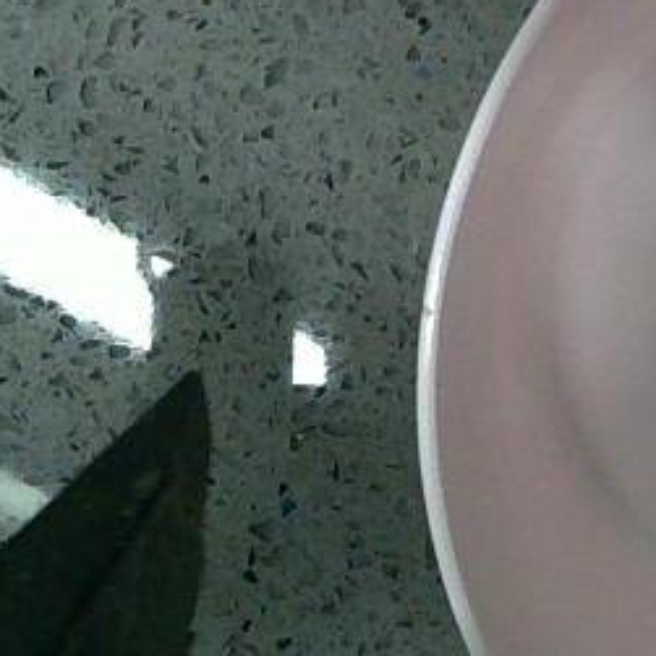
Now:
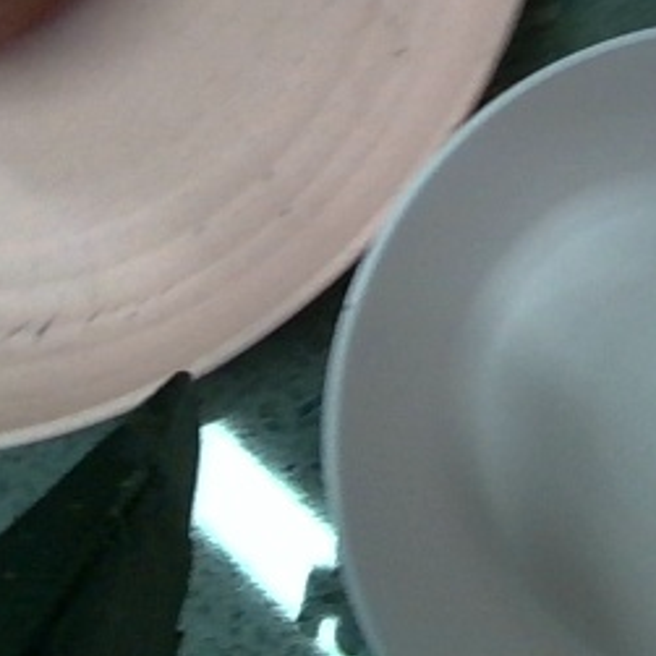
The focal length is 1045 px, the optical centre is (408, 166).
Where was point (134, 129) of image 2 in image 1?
out of view
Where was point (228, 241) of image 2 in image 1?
out of view
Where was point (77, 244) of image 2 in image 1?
out of view
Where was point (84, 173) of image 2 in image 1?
out of view
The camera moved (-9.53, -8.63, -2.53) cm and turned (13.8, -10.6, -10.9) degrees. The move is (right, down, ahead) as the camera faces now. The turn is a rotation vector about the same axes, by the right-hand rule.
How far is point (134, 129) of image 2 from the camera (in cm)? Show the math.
Match in image 1: out of view, so can't triangulate
Depth ≈ 21.1 cm
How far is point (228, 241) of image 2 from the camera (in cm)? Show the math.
Match in image 1: out of view, so can't triangulate
Depth ≈ 19.8 cm
